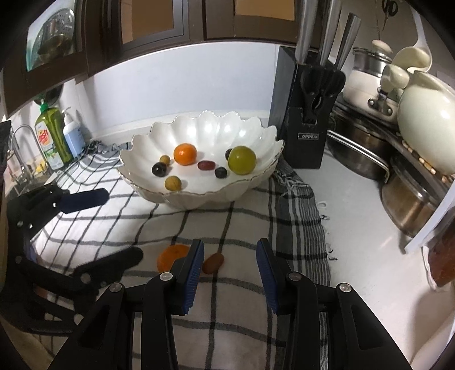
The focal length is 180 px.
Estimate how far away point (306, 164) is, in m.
0.316
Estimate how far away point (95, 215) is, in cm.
24.8
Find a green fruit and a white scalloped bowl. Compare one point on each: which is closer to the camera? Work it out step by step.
Green fruit: pixel (242, 160), depth ≈ 27.2 cm
White scalloped bowl: pixel (213, 131), depth ≈ 38.2 cm
Depths: 27.2 < 38.2
Closer: green fruit
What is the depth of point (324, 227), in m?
0.215
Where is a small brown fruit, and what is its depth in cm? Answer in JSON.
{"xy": [213, 262], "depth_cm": 18.2}
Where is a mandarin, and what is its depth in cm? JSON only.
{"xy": [185, 154], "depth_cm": 30.7}
